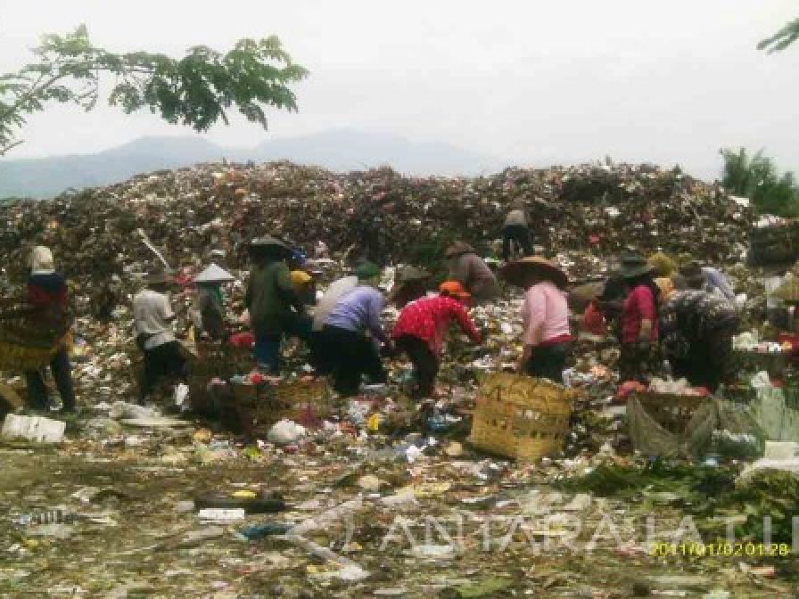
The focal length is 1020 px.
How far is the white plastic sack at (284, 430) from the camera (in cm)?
782.8
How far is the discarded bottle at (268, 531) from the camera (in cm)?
528.9
